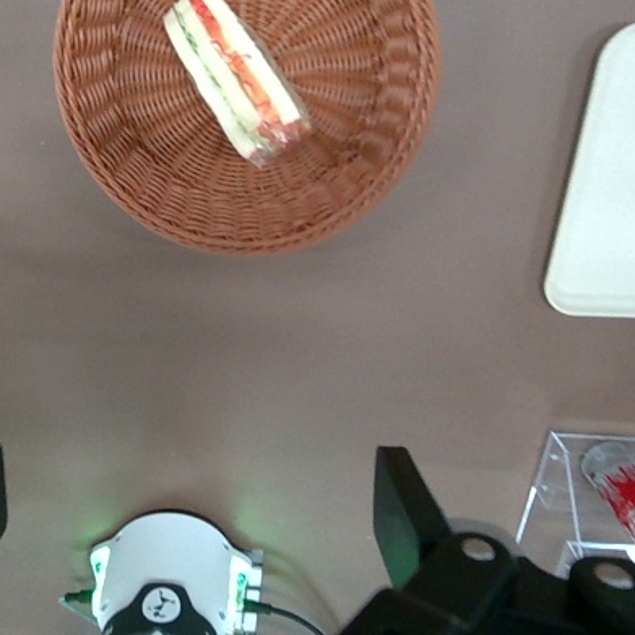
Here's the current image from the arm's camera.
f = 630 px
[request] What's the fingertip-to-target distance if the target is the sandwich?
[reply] Approximately 326 millimeters
